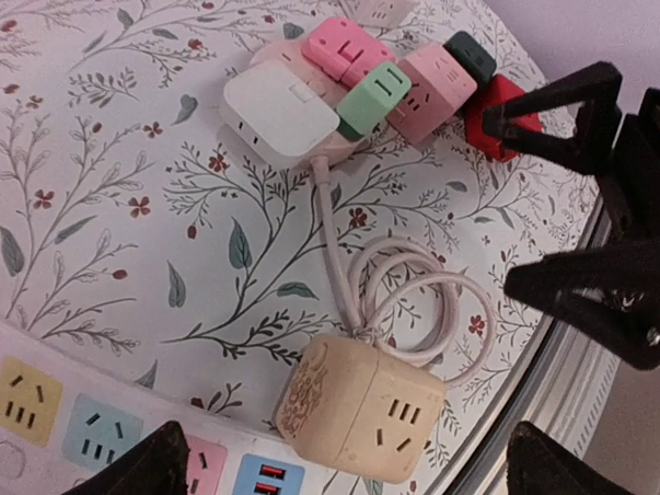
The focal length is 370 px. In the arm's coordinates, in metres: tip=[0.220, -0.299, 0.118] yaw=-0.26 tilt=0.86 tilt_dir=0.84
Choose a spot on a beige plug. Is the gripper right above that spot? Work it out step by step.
Beige plug: at (358, 411)
Going straight down, the gripper lands at: (248, 407)
Offset right in the image ≈ 0.028 m
Offset up in the image ≈ 0.006 m
Image right, in the arm's axes = (cos(yaw), sin(yaw)) = (cos(-0.26), sin(-0.26)) = (0.966, -0.257)
Image up, in the arm's axes = (-sin(yaw), cos(yaw)) = (0.257, 0.966)
Move = offset right · image right + offset up · image up = 0.028 · (0.966, -0.257) + 0.006 · (0.257, 0.966) = (0.029, -0.001) m
Target = tip + move = (0.220, -0.299) + (0.029, -0.001) = (0.249, -0.300) m
Distance to move = √(0.029² + (-0.001)²) = 0.029 m
Lined up (within 0.02 m)? 0.029 ≥ 0.02, so no
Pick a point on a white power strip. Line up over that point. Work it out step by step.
White power strip: at (71, 418)
Going straight down, the gripper lands at: (248, 407)
Offset right in the image ≈ -0.093 m
Offset up in the image ≈ -0.009 m
Image right, in the arm's axes = (cos(yaw), sin(yaw)) = (cos(-0.26), sin(-0.26)) = (0.966, -0.257)
Image up, in the arm's axes = (-sin(yaw), cos(yaw)) = (0.257, 0.966)
Move = offset right · image right + offset up · image up = -0.093 · (0.966, -0.257) + (-0.009) · (0.257, 0.966) = (-0.092, 0.015) m
Target = tip + move = (0.220, -0.299) + (-0.092, 0.015) = (0.128, -0.284) m
Distance to move = √((-0.092)² + 0.015²) = 0.093 m
Already lined up (within 0.02 m)? 0.093 ≥ 0.02, so no
